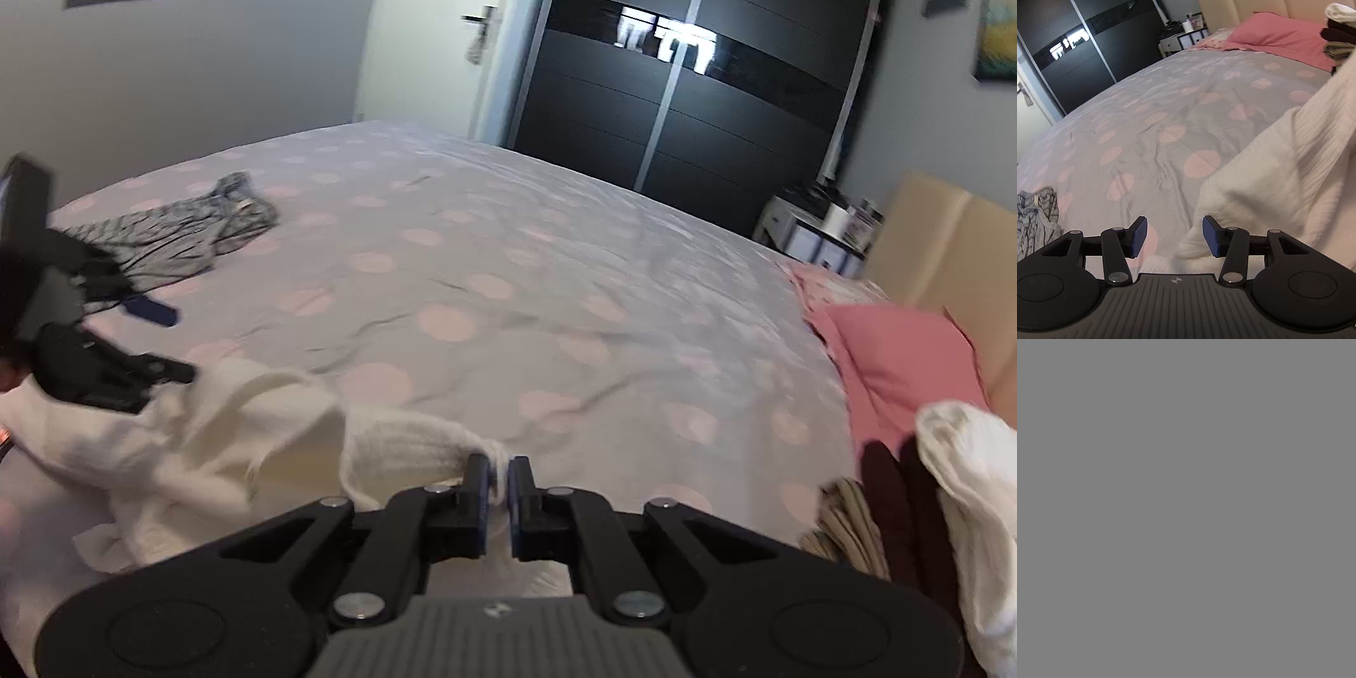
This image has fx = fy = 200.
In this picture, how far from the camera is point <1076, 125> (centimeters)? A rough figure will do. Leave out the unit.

90

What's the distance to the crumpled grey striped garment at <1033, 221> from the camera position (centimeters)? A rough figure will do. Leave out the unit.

35

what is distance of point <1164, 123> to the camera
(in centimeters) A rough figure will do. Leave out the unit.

52

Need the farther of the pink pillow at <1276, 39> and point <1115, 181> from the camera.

pink pillow at <1276, 39>

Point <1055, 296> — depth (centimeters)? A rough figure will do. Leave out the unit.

4

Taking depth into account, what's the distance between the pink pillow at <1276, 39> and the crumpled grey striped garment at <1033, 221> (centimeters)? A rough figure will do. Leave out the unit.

116

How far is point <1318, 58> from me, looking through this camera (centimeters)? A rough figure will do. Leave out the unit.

53

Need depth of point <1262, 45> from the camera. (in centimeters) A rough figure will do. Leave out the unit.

80

